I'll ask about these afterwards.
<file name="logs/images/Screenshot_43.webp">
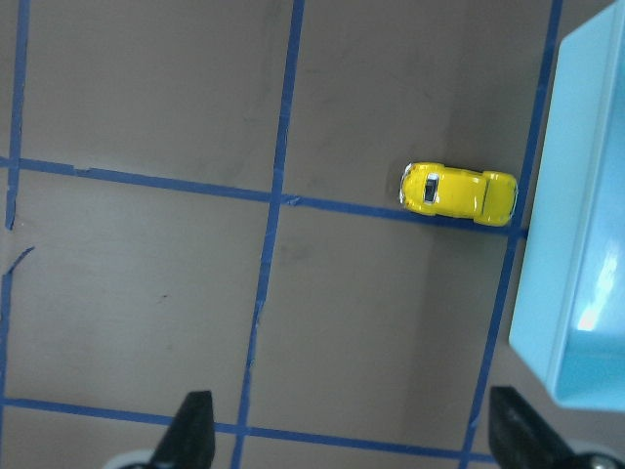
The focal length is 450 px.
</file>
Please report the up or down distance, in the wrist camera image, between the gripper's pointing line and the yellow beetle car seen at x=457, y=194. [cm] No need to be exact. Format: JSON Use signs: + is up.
{"up_cm": 7}
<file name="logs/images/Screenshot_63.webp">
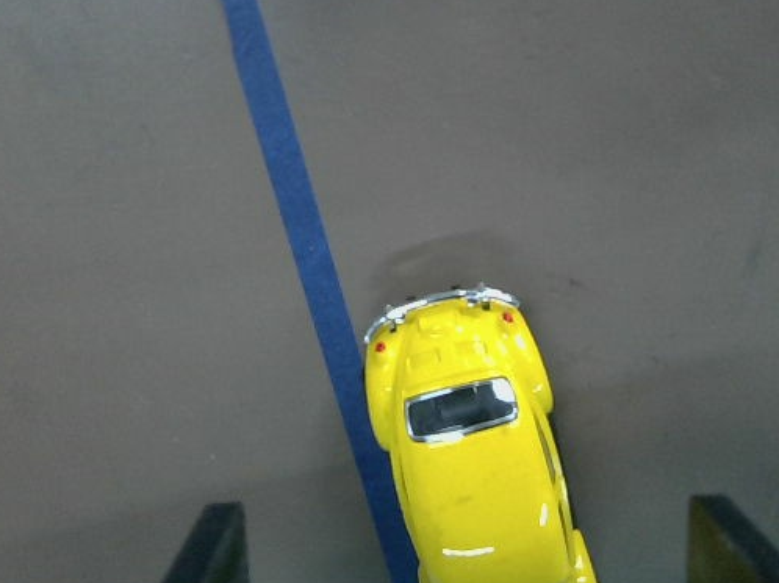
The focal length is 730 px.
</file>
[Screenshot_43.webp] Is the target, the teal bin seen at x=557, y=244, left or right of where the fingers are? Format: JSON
{"estimate": "right"}
